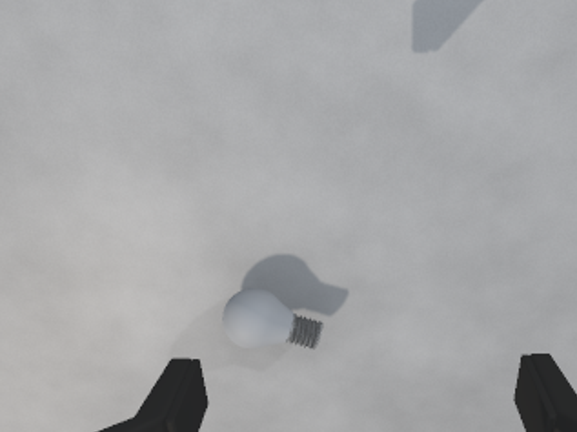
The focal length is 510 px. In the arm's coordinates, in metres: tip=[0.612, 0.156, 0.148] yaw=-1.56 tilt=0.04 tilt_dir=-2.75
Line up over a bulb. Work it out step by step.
Bulb: pixel (266, 321)
Where the gripper would land: (356, 216)
Offset right in the image ≈ -0.038 m
Offset up in the image ≈ -0.038 m
Image right, in the arm's axes = (cos(yaw), sin(yaw)) = (cos(-1.56), sin(-1.56)) = (0.011, -1.000)
Image up, in the arm's axes = (-sin(yaw), cos(yaw)) = (1.000, 0.011)
Move = offset right * image right + offset up * image up = -0.038 * (0.011, -1.000) + (-0.038) * (1.000, 0.011) = (-0.038, 0.038) m
Target = tip + move = (0.612, 0.156) + (-0.038, 0.038) = (0.574, 0.194) m
Length of the move = sqrt((-0.038)^2 + 0.038^2) = 0.054 m
Lined up to begin with (within 0.02 m)? 0.054 >= 0.02, so no
